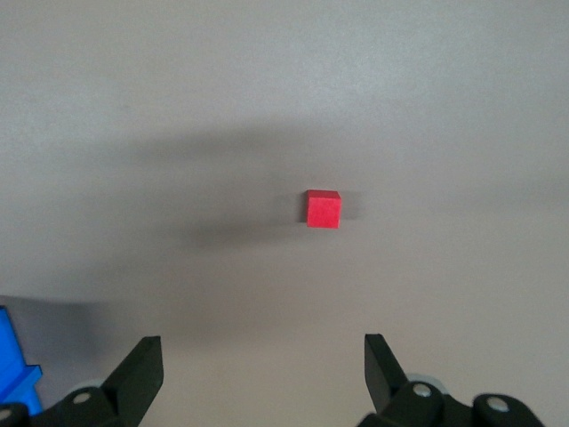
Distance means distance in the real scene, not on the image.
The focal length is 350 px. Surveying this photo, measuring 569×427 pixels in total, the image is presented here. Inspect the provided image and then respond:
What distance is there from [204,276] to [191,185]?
119 mm

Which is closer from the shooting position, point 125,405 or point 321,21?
point 125,405

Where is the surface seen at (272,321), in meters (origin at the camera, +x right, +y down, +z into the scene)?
(-0.019, 0.143, 0.462)

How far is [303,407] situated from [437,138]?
0.417 meters

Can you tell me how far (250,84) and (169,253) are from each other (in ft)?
0.746

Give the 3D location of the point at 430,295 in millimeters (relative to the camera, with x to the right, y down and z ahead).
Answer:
(188, 106, 448)

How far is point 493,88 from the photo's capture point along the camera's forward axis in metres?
0.370

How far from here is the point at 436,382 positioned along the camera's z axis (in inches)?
19.31

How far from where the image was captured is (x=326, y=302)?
1.486ft

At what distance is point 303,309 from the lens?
456mm

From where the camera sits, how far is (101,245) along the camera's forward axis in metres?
0.432

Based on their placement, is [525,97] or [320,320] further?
[320,320]

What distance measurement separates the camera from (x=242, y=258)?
0.435 meters

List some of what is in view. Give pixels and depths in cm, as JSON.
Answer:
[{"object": "red cube", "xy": [324, 209], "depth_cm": 38.0}]

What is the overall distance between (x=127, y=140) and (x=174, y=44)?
11.8 centimetres

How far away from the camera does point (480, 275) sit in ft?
1.436

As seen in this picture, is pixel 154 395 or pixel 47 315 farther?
pixel 47 315

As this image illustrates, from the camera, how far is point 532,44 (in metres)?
0.356
